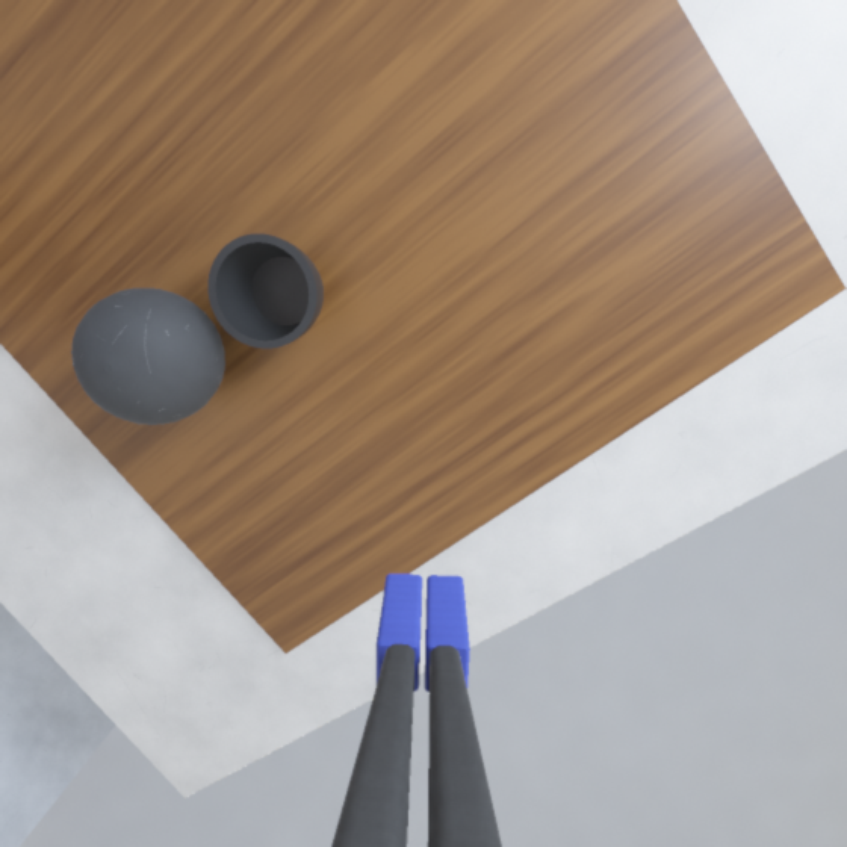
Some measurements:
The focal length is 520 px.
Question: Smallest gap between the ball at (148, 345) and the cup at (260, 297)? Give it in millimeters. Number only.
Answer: 8

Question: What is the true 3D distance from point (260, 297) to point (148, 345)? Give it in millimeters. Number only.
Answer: 65

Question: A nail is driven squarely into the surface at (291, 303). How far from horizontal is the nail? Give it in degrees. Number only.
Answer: 90

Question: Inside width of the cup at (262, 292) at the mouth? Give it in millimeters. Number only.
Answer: 44

